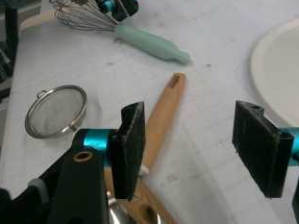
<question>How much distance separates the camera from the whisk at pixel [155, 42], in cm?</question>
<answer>27.1 cm.</answer>
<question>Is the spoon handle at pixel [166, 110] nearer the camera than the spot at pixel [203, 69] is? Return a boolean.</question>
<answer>True</answer>
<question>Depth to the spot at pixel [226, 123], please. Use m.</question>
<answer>Estimated at 0.198 m.</answer>
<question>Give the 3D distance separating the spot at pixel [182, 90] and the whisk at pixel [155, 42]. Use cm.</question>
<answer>Roughly 8.5 cm.</answer>
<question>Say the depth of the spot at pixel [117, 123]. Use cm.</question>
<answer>The camera is 23.1 cm from the spot at pixel [117, 123].</answer>
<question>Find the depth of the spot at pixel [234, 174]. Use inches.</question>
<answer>The camera is 6.6 in from the spot at pixel [234, 174].</answer>
